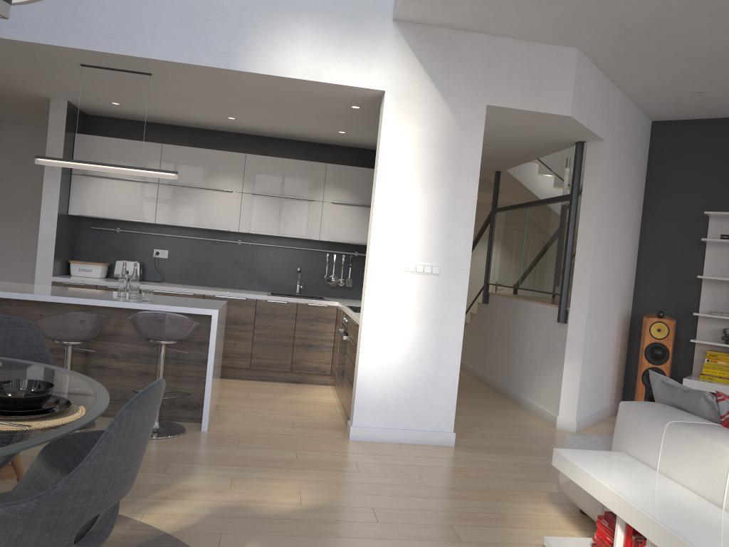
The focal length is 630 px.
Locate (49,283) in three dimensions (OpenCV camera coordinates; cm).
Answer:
(-295, 9, 591)

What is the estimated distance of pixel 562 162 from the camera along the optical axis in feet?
28.9

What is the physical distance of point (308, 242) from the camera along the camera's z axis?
22.4 feet

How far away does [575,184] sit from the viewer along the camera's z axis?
5.50m

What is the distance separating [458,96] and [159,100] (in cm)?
264

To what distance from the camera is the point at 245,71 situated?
4336 mm

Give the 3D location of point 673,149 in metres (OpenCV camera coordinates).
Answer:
(3.11, -1.24, 6.36)

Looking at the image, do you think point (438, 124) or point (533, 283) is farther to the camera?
point (533, 283)

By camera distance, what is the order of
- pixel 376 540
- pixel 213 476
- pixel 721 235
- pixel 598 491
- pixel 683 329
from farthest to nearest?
pixel 683 329 → pixel 721 235 → pixel 213 476 → pixel 376 540 → pixel 598 491

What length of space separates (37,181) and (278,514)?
240 inches

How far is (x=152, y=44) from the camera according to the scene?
4.24m

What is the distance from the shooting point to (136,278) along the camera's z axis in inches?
182

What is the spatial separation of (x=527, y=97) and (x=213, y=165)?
322 centimetres

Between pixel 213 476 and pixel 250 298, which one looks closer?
pixel 213 476

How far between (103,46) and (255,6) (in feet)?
3.45

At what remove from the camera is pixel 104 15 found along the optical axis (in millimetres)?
4196

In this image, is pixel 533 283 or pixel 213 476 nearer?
pixel 213 476

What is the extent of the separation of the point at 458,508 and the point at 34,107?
18.6 ft

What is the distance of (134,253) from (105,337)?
7.51ft

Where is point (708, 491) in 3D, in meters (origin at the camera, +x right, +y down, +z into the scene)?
(1.33, 0.84, 2.44)

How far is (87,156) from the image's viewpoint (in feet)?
20.3

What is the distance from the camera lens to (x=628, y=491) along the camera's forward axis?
8.02ft

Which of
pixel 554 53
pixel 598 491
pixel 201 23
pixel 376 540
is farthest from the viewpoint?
pixel 554 53
